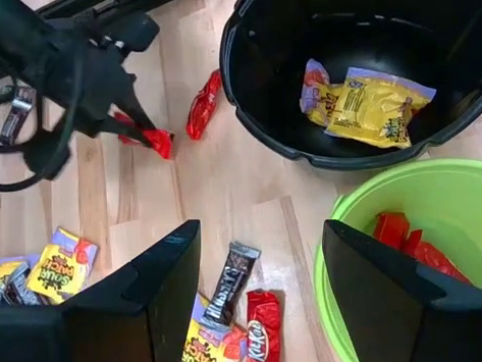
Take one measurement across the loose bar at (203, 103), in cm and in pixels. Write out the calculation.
Actual size ≈ 2.7 cm
Edge pixels: (193, 98), (215, 109)
Apparent size = √((215 - 193)² + (109 - 98)²) = 25 px
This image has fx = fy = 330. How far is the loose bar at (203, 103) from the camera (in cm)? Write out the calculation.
Depth = focal length · actual size / apparent size = 330 · 2.7 / 25 = 35.6 cm
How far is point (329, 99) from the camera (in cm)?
32.1
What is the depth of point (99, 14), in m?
0.456
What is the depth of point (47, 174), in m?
0.297
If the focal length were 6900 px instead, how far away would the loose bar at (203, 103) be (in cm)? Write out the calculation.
Depth = focal length · actual size / apparent size = 6900 · 2.7 / 25 = 745.2 cm
